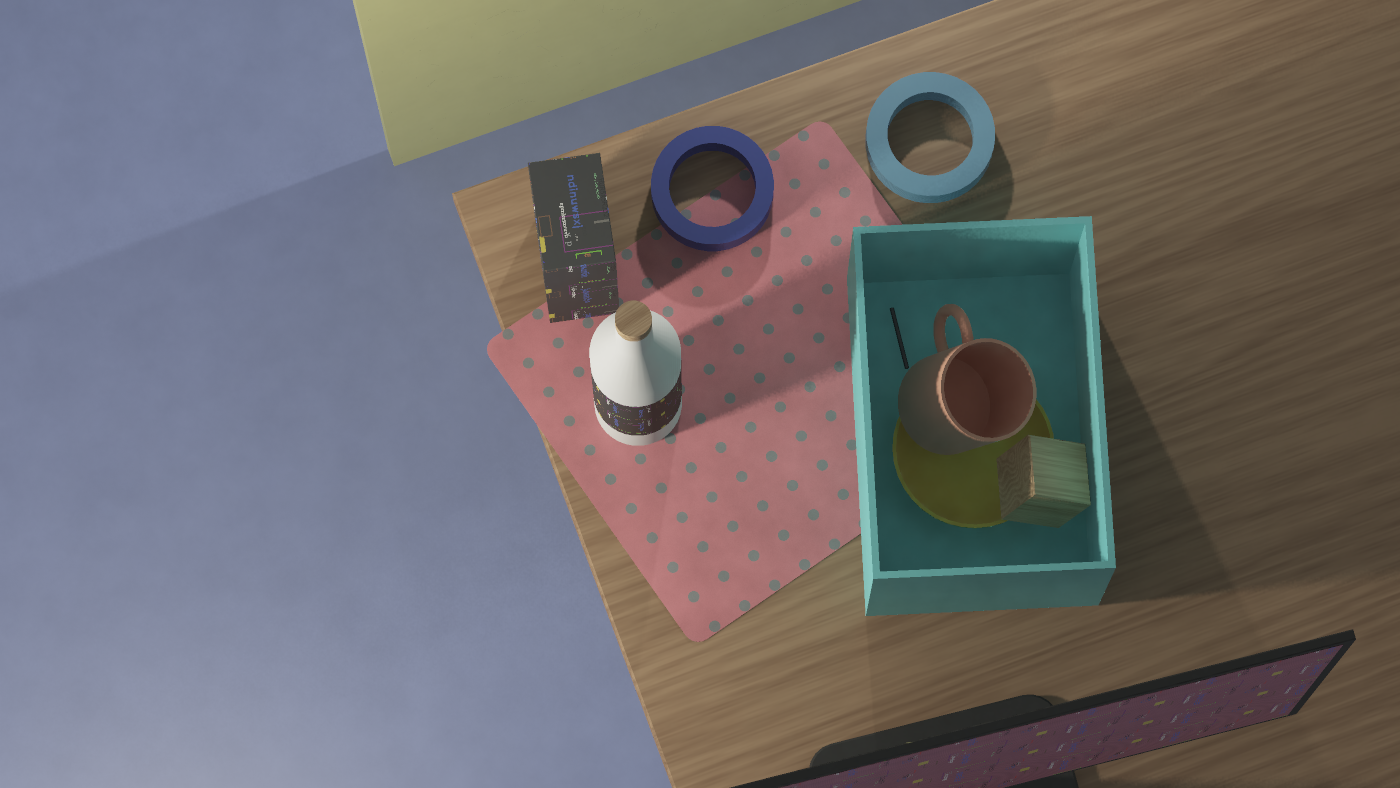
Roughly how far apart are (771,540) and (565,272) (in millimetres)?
309

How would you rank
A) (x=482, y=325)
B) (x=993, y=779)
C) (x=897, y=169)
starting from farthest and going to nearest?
(x=482, y=325) → (x=897, y=169) → (x=993, y=779)

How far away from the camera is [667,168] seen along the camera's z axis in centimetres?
398.9

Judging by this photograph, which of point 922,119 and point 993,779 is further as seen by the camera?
point 922,119

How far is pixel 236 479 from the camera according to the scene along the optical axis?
481.2 centimetres

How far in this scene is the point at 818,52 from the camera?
491.9cm

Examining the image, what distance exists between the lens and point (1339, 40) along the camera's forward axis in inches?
159.13

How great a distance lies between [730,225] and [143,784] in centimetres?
111.7

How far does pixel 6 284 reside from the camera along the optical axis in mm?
4860

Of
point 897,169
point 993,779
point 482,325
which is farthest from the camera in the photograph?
point 482,325

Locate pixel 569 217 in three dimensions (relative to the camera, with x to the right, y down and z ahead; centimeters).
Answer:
(-10.9, -14.7, 381.9)

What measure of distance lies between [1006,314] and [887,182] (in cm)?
15.6

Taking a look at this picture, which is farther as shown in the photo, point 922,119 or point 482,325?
point 482,325

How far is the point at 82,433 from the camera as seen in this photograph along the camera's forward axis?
4.823 meters

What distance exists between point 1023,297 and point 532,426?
3.165ft

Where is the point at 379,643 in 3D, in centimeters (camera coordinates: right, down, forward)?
(-33.5, 26.0, 477.2)

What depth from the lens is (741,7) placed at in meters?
4.800

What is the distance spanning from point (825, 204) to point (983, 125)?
0.154 meters

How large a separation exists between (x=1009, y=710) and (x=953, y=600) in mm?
110

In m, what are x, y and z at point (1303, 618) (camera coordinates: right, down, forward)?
(0.518, 0.193, 3.924)

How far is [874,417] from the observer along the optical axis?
3960 mm

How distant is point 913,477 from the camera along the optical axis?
3931 millimetres

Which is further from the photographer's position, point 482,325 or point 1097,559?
point 482,325
